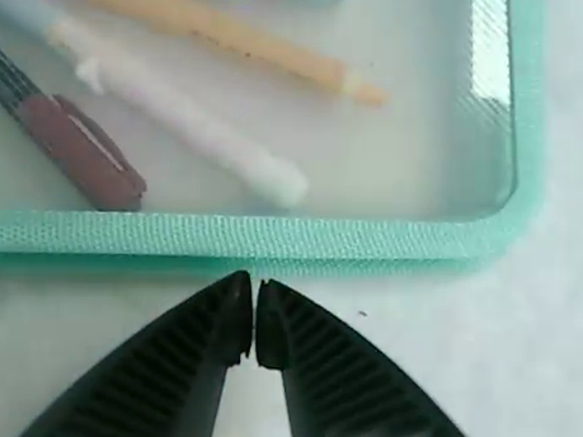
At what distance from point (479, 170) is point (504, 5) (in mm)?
56

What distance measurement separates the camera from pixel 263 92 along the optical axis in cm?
17.2

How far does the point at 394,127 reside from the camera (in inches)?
6.83

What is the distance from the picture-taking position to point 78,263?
0.164 m

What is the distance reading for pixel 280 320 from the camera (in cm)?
12.0

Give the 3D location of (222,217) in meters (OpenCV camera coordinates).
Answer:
(-0.019, 0.000, 0.157)

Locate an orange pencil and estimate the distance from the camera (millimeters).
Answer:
(156, 12), 170 millimeters

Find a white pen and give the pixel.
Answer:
(169, 117)

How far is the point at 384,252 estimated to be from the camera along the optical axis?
0.163 meters

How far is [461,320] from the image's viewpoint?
0.171 metres

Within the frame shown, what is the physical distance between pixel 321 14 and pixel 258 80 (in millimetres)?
29

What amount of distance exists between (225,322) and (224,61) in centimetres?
8.8

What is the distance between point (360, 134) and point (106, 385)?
0.106 metres

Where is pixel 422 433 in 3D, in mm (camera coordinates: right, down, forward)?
(20, 33, 87)

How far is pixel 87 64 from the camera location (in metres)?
0.166

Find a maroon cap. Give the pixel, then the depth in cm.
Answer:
(74, 150), 15.8 cm

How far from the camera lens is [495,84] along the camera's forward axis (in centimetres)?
17.9
